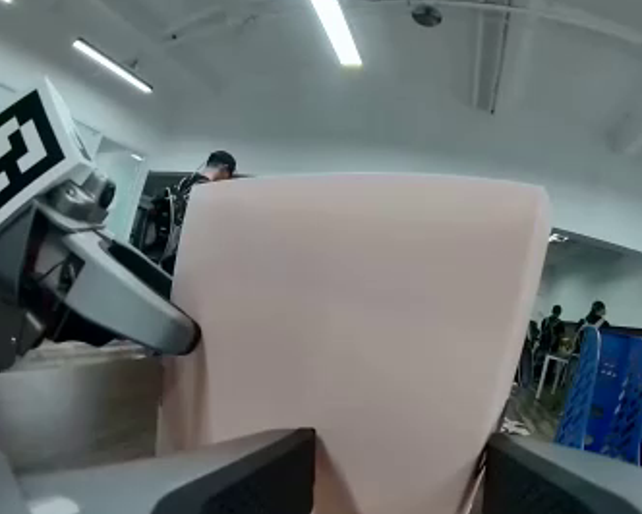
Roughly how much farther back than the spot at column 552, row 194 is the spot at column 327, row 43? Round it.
Approximately 69 cm
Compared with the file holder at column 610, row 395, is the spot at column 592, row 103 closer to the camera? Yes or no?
No
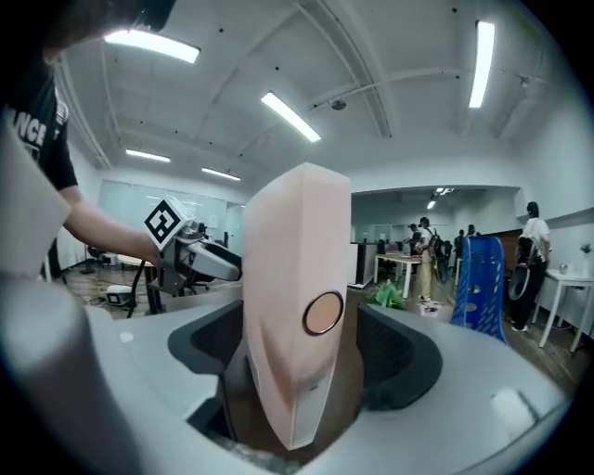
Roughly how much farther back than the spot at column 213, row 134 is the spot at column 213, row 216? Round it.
Approximately 184 cm
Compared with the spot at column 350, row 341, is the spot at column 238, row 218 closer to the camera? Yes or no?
No
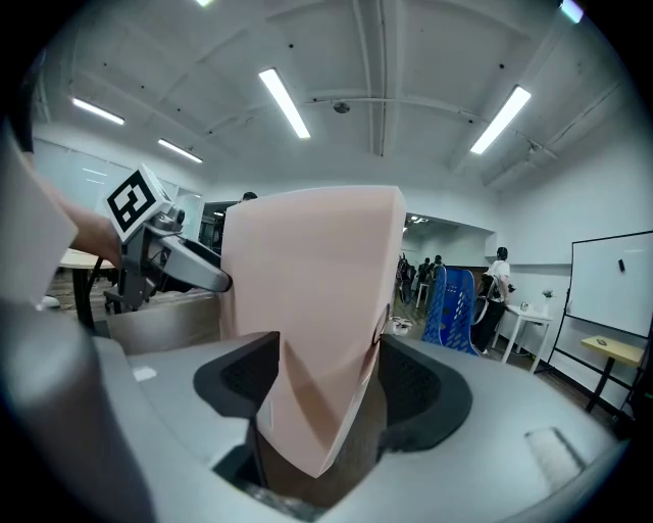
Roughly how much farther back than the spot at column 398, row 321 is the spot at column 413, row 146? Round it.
Approximately 179 cm
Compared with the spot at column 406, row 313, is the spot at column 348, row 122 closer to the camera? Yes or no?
Yes
